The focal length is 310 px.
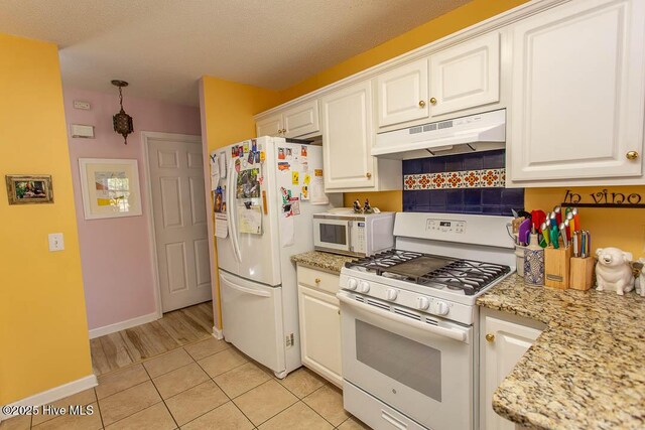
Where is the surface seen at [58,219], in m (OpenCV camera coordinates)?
(-1.79, 0.03, 2.12)

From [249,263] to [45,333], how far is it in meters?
1.41

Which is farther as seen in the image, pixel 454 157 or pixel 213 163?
pixel 213 163

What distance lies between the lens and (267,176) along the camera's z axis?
2.09 metres

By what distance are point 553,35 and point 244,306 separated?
8.00ft

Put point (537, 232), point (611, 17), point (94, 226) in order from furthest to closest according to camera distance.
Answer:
point (94, 226), point (537, 232), point (611, 17)

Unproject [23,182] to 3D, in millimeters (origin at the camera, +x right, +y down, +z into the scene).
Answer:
(-1905, -206, 1984)

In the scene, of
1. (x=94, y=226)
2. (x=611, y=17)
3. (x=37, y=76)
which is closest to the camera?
(x=611, y=17)

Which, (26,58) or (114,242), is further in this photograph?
(114,242)

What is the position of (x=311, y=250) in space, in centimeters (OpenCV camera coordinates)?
(-8, 27, 236)

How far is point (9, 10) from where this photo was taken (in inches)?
66.8

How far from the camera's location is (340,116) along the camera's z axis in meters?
2.13

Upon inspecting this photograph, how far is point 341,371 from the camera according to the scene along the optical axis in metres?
1.98

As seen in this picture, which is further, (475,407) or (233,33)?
(233,33)

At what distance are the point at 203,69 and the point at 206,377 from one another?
2443 millimetres

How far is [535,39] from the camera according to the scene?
1.30 m

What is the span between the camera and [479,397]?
132 centimetres

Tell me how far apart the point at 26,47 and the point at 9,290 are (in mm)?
1553

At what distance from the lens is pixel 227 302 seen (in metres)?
2.67

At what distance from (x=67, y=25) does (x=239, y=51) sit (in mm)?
1021

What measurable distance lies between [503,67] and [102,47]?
251 cm

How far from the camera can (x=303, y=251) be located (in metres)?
2.32

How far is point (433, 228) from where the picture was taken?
1.91m
